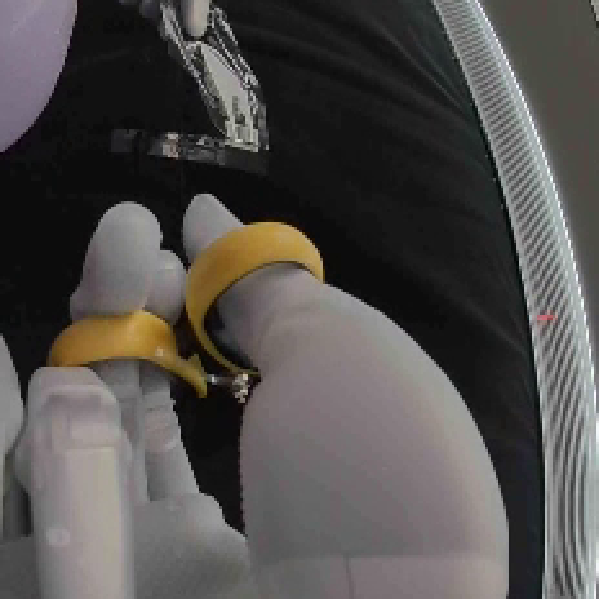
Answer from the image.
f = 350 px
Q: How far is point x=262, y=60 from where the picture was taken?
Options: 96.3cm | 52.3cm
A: 96.3cm
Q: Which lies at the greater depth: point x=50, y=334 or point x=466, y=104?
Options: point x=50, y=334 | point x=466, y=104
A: point x=466, y=104
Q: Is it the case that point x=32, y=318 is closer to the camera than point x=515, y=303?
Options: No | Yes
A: Yes
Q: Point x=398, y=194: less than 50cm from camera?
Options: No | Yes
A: No
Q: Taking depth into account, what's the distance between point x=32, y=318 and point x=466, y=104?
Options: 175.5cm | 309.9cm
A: 175.5cm
